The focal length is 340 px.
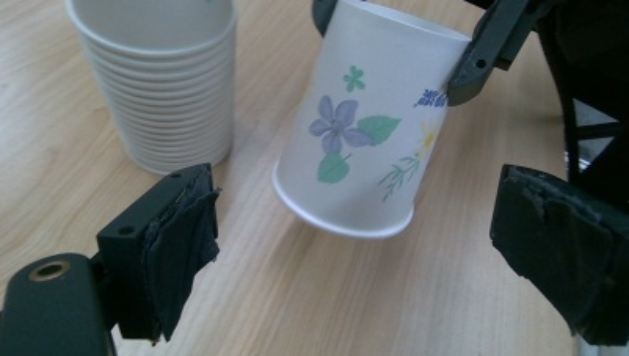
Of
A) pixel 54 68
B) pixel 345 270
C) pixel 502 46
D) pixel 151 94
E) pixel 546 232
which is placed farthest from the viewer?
pixel 54 68

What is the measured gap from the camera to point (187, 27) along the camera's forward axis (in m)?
0.142

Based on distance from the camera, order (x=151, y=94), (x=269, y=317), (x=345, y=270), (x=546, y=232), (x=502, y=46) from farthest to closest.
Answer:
(x=345, y=270), (x=269, y=317), (x=151, y=94), (x=502, y=46), (x=546, y=232)

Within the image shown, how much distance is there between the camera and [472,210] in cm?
25.5

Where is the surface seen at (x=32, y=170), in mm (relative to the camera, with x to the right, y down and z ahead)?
(-167, -5, 203)

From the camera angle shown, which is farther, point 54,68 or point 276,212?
point 54,68

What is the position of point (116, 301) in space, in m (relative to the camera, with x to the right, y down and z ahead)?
(-0.040, 0.025, 0.068)

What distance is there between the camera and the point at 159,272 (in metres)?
0.069

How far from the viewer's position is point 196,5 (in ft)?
0.455

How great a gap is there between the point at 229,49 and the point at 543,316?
252 millimetres

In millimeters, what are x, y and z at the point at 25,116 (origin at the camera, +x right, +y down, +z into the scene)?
(-186, -39, 221)

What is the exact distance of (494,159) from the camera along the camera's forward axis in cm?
29.1

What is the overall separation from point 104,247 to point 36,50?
0.271 meters

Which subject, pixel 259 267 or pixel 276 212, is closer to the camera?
pixel 259 267

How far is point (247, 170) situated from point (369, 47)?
0.140m

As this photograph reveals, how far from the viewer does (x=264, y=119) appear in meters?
0.261

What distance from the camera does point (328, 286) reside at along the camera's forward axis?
0.661 ft

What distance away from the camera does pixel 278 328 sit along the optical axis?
0.601ft

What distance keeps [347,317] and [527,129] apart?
0.260m

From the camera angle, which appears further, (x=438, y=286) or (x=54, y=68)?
(x=54, y=68)

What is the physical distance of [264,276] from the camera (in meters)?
0.197

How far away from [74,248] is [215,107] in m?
0.108

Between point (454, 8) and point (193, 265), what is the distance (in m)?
0.464
